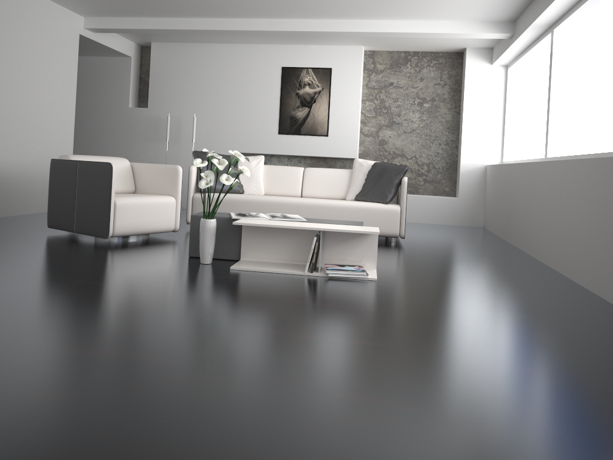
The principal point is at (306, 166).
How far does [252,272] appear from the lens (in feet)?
11.3

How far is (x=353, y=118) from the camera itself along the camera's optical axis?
25.1 feet

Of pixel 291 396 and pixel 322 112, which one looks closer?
pixel 291 396

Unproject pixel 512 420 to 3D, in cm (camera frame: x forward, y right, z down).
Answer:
(154, 60, 74)

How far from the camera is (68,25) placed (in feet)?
21.5

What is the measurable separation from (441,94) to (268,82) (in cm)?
255

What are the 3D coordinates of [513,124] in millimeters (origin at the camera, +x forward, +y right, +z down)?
(7242, 2842, -583)

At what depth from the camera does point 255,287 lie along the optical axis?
3.02 metres

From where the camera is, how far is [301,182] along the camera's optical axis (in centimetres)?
590

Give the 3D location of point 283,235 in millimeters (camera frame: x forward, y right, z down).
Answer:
(3746, -164, 486)

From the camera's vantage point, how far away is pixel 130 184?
5017 millimetres

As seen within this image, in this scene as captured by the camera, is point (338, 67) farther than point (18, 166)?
Yes

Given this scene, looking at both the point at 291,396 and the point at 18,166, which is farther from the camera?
the point at 18,166

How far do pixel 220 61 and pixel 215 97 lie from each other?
0.55 metres

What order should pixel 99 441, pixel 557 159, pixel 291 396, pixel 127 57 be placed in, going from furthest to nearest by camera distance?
pixel 127 57
pixel 557 159
pixel 291 396
pixel 99 441

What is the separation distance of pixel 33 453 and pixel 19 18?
558cm

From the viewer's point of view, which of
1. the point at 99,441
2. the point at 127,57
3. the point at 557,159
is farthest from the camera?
the point at 127,57

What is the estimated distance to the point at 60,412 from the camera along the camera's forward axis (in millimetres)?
1444

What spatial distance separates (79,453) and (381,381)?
37.2 inches

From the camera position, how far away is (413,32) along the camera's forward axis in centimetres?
622

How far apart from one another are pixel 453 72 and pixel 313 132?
222 centimetres

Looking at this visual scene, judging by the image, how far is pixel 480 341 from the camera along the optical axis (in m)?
2.27

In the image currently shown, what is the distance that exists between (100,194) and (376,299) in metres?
2.50
